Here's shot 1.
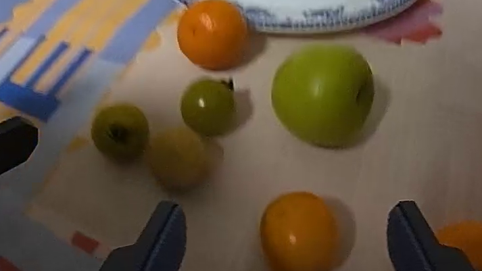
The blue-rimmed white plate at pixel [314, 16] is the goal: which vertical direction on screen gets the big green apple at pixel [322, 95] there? Up
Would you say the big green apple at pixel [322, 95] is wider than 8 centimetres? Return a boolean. False
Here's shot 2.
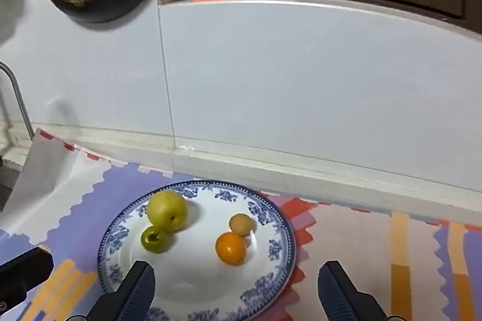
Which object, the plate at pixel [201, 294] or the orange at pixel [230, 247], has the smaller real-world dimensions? The orange
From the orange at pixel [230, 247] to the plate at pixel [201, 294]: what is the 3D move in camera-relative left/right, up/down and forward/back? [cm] Left: 2.8 centimetres / down: 4.4 centimetres / back: 2.0 centimetres
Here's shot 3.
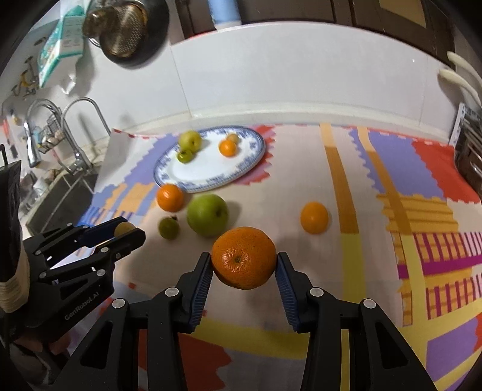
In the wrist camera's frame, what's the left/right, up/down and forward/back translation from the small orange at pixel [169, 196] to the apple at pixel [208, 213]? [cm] Right: 6.4 centimetres / down: 2.2 centimetres / back: 4.7 centimetres
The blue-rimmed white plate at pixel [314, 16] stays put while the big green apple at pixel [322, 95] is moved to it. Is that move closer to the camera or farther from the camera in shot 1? Farther
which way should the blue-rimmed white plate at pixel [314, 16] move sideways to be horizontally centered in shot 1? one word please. Left
